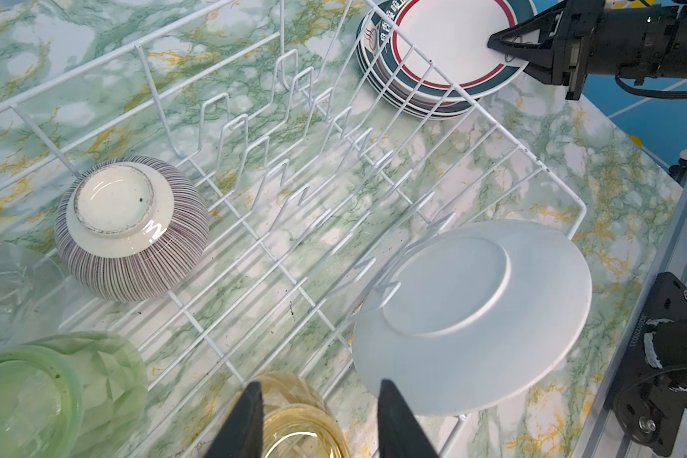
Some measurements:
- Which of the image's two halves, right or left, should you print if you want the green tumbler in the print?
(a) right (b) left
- (b) left
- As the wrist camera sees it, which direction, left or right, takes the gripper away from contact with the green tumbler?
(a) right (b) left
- (a) right
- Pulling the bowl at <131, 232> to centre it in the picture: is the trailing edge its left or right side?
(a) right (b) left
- (b) left
